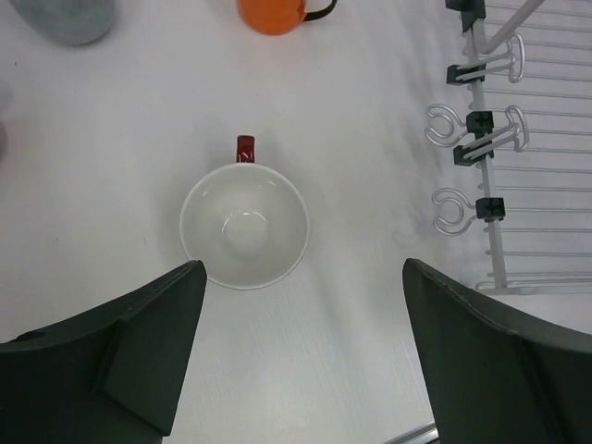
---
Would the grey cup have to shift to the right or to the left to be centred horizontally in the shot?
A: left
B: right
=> B
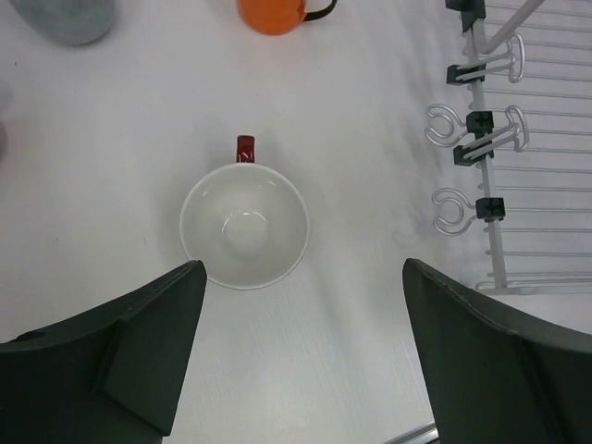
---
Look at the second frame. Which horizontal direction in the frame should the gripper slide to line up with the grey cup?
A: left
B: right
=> A
